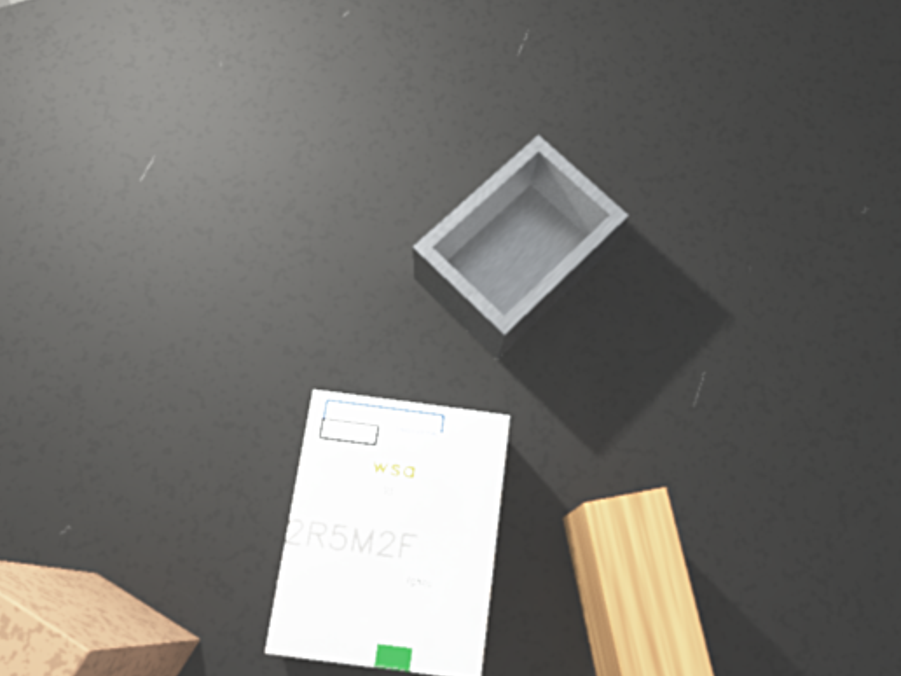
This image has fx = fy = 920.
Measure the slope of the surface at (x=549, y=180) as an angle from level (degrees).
90 deg.
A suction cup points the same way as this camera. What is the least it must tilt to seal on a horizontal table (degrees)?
17 deg.
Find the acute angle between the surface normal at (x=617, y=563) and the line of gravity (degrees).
0 deg.
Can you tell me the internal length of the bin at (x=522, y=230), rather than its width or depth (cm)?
8 cm.
